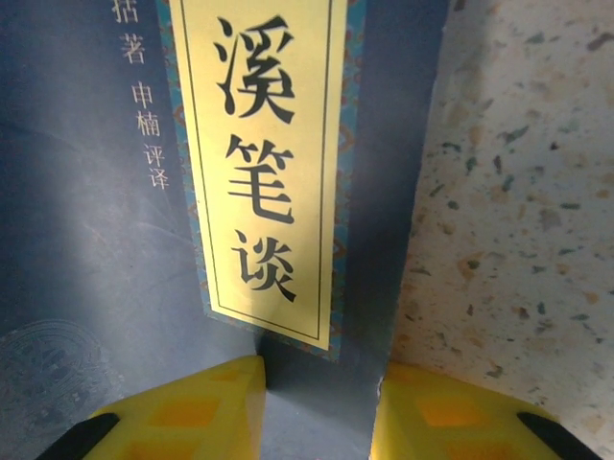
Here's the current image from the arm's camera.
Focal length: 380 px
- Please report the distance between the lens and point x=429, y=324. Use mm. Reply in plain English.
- In this image, the depth of point x=429, y=324 is roughly 76 mm.
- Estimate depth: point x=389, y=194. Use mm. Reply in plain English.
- Measured from the camera, point x=389, y=194 is 61 mm away.
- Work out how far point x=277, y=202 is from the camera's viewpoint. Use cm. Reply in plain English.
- Point x=277, y=202 has a depth from the camera of 7.0 cm.
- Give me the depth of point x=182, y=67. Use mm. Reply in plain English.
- Relative to the camera, point x=182, y=67 sits at a depth of 66 mm.
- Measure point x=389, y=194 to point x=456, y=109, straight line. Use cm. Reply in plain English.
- The actual distance between point x=389, y=194 and point x=456, y=109 is close to 1.6 cm.
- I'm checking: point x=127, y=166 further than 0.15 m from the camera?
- No.
